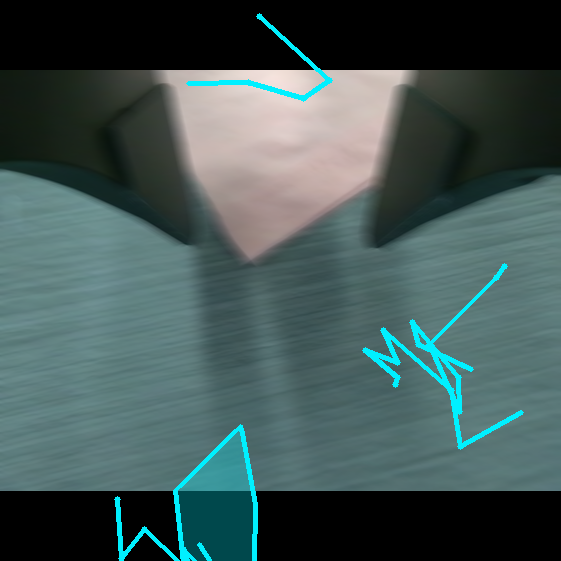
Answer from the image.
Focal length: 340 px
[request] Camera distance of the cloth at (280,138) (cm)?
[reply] 17.7 centimetres
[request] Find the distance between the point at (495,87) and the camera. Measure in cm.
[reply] 6.9 centimetres
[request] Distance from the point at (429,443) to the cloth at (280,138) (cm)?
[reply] 15.9 centimetres
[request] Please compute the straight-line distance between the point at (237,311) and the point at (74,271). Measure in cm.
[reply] 7.8 centimetres
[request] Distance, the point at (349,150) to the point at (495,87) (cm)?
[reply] 11.1 centimetres
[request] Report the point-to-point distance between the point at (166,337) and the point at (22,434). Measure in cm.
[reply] 7.0 centimetres
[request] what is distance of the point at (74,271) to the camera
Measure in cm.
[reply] 15.7 centimetres
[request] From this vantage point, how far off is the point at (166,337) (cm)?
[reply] 15.1 centimetres
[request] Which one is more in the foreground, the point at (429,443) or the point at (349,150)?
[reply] The point at (429,443)
